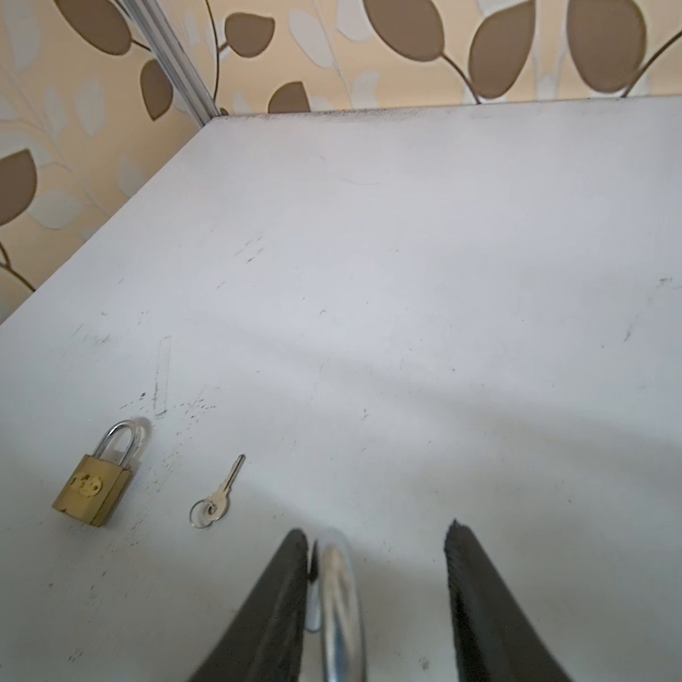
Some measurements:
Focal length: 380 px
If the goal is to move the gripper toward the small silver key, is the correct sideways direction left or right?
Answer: left
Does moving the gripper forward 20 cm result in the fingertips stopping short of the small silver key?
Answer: no
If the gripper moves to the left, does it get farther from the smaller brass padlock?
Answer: no
